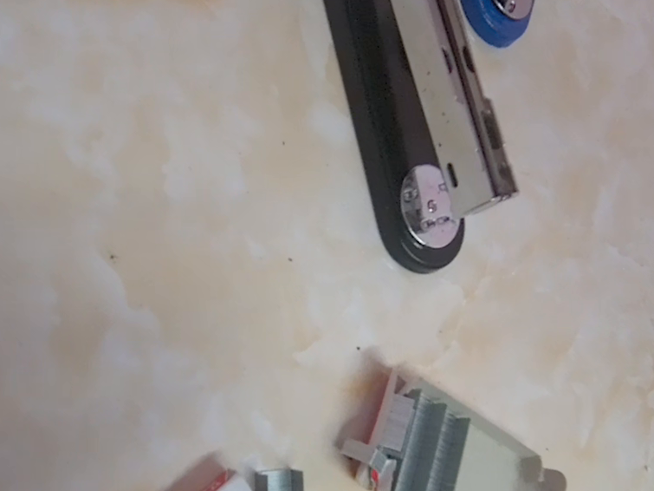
Prompt: Please determine whether the spot at pixel (x=74, y=202) is closer to the camera than the spot at pixel (x=575, y=72).
Response: Yes.

Prompt: Please determine whether the spot at pixel (x=302, y=219) is closer to the camera than the spot at pixel (x=122, y=291).
Response: No.

Prompt: Please determine whether the spot at pixel (x=541, y=306) is closer to the camera than the spot at pixel (x=391, y=258).
Response: No.

